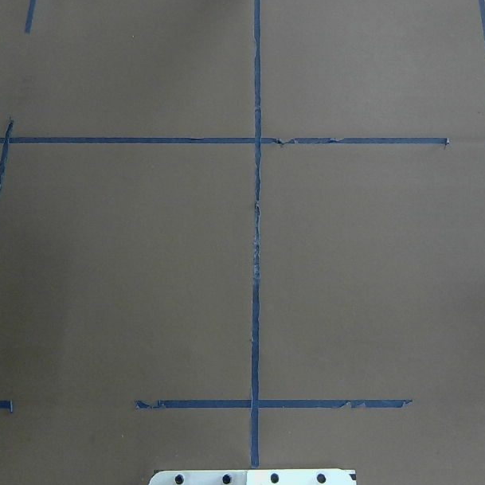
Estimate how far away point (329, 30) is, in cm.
97.7
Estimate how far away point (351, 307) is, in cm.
80.4
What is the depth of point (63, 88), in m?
0.93
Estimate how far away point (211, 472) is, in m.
0.71
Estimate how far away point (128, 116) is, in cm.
91.3
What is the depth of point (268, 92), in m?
0.93
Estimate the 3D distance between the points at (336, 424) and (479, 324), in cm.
24.8
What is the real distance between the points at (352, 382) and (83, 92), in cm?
62.7
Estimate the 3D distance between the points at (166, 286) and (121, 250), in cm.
8.9
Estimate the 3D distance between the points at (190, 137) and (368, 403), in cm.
48.2
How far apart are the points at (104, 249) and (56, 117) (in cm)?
24.5
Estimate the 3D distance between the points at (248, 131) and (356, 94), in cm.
19.3
